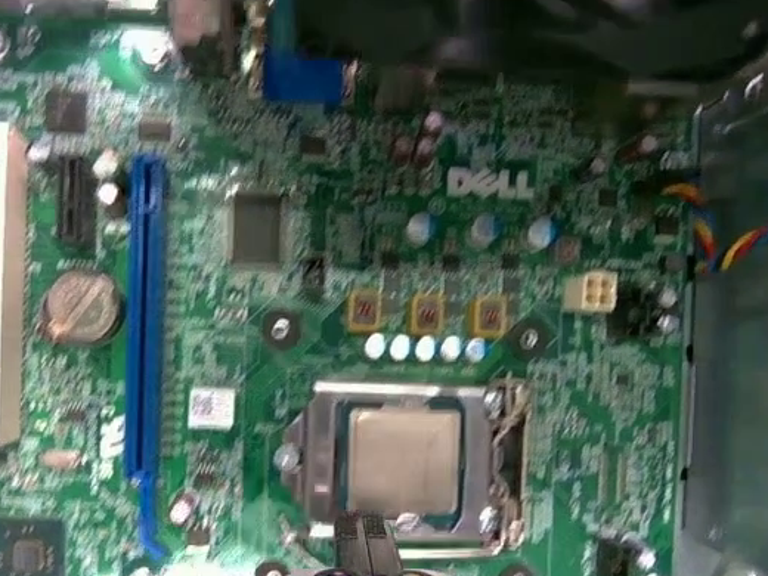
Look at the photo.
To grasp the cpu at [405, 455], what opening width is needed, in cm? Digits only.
3.3
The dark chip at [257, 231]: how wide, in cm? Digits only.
1.5
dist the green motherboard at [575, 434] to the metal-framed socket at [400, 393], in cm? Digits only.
5.7
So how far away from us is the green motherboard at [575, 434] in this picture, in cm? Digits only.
18.1
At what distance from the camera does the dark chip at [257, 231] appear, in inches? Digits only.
6.8
